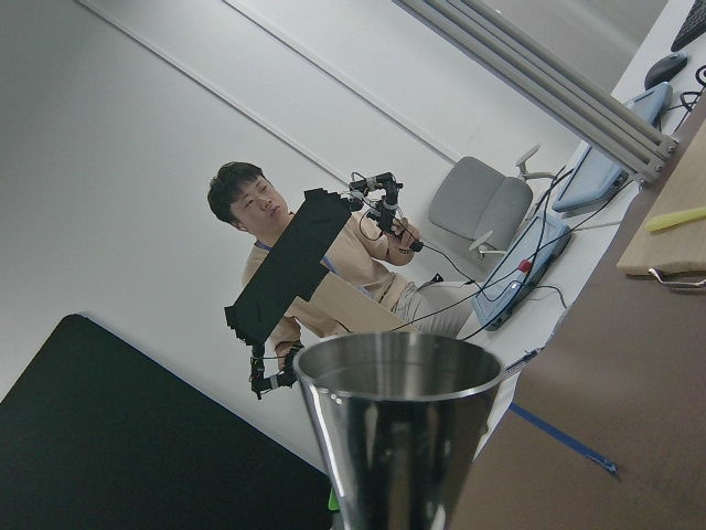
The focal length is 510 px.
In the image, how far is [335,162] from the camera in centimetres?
263.5

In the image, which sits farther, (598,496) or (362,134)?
(362,134)

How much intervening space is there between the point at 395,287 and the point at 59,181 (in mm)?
1787

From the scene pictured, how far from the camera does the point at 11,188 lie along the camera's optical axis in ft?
8.054

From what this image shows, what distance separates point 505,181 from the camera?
2571 mm

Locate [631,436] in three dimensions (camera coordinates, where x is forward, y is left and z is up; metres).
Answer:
(0.471, -0.256, -0.155)

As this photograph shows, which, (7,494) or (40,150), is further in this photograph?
(40,150)

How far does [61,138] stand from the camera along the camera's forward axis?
249.2cm

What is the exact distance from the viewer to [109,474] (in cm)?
232.2

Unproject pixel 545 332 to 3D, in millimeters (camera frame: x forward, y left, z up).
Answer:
(966, -361, -122)

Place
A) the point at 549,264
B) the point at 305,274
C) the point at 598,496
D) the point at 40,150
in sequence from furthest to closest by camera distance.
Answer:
1. the point at 40,150
2. the point at 305,274
3. the point at 549,264
4. the point at 598,496

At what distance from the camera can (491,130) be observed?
273.2 cm

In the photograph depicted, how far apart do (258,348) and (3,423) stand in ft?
5.621

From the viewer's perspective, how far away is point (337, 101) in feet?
8.691

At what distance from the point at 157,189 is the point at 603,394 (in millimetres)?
2392

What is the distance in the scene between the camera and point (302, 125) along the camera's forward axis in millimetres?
2625

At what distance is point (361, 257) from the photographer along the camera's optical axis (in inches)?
69.43

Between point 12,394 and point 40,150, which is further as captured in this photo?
point 40,150

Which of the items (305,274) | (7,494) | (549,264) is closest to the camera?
(549,264)

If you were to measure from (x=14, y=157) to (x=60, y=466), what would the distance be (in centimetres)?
147.1

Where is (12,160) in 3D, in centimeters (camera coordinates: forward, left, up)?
(246.4, 164.4, 51.7)

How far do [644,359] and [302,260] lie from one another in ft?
2.888

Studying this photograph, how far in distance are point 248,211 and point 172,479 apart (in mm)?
1512
